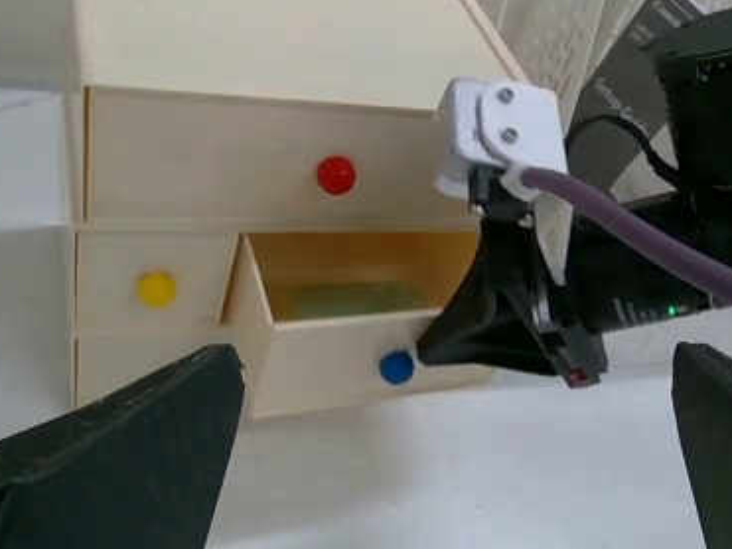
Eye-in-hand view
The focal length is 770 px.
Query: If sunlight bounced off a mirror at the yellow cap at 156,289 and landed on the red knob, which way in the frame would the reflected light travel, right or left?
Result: right
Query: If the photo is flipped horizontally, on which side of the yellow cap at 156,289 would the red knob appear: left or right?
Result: left
